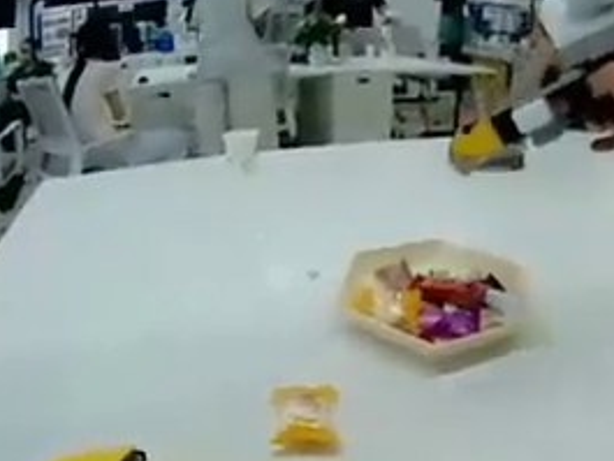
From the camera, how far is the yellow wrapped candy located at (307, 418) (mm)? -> 361 mm
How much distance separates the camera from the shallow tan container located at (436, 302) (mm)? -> 498 mm
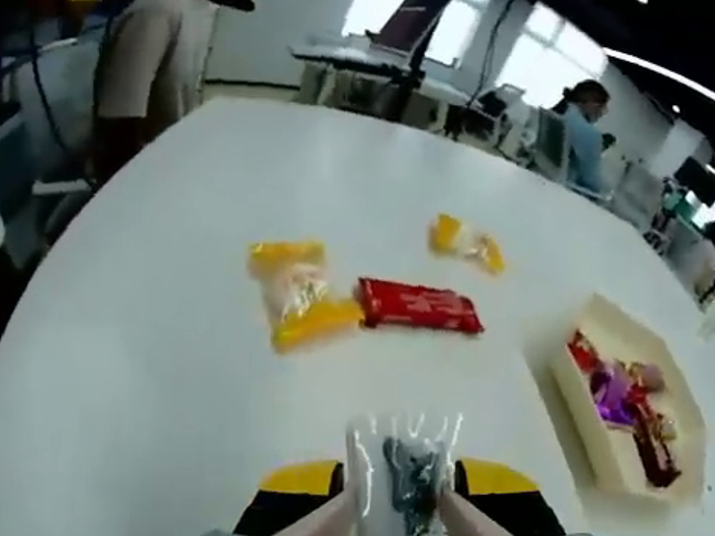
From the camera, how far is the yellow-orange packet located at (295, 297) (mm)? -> 178 mm
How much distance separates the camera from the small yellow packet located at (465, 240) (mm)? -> 272 mm
